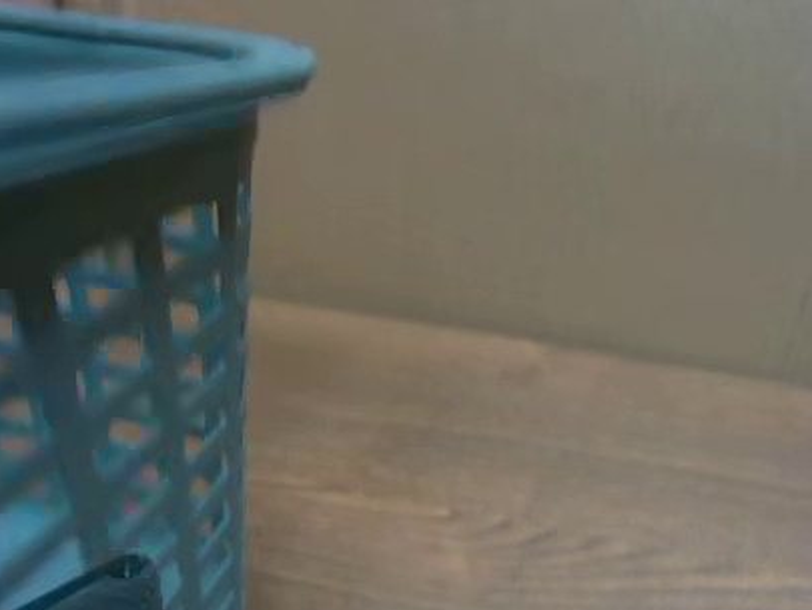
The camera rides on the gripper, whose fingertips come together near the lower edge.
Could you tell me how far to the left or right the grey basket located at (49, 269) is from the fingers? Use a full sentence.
Relative to the jaws, the side-to-side position of the grey basket is 94 millimeters left.
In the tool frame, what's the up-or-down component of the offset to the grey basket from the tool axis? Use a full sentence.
In the wrist view, the vertical jog that puts the tool tip in line with the grey basket is 30 millimeters up.
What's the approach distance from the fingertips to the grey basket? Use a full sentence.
Moving straight along its axis, the tool tip reaches the level of the grey basket after 60 millimeters.
